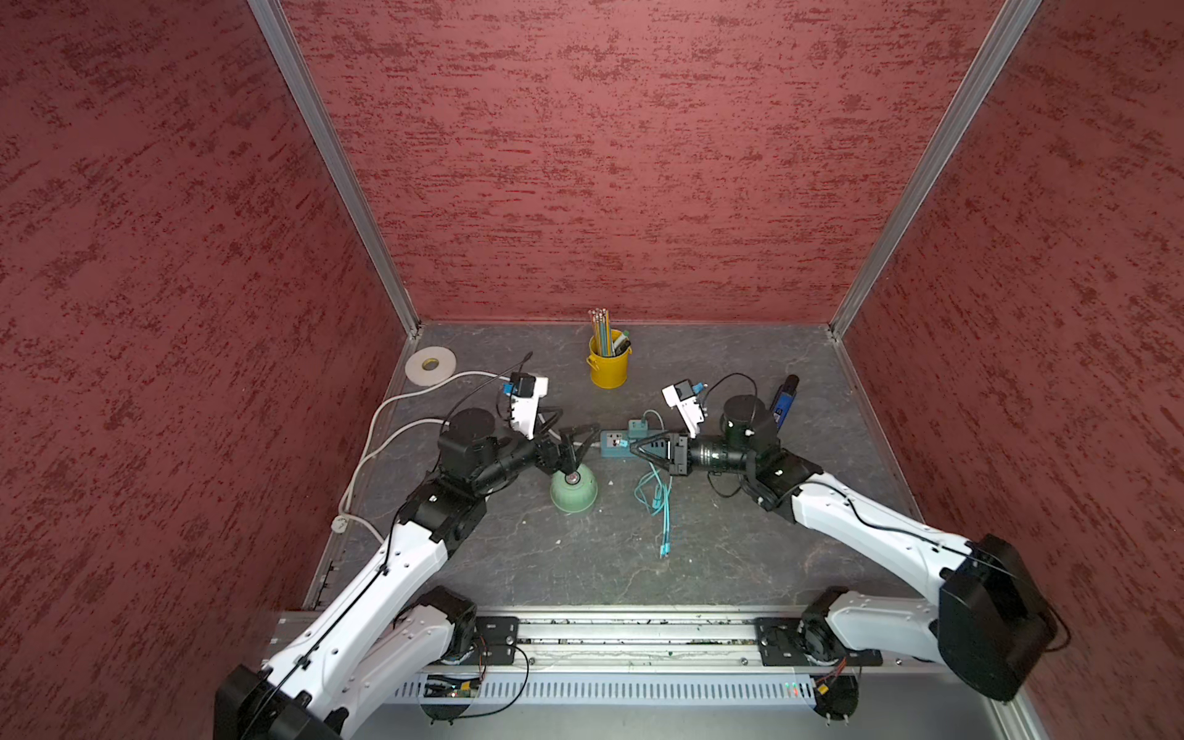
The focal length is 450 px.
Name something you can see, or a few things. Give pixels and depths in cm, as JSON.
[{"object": "pencils bundle in bucket", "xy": [602, 348], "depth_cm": 104.2}, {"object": "white tape roll", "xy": [420, 370], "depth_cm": 112.0}, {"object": "yellow metal bucket", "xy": [609, 372], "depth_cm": 106.1}]
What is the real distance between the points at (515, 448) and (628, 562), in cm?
39.1
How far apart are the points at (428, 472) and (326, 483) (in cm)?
45.2
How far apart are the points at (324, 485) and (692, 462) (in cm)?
73.6
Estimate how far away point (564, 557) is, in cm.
84.9
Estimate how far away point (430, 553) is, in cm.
50.5
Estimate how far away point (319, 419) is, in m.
0.872
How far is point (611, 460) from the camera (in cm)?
97.7
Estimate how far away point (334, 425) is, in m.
0.923
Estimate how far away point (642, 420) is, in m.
0.934
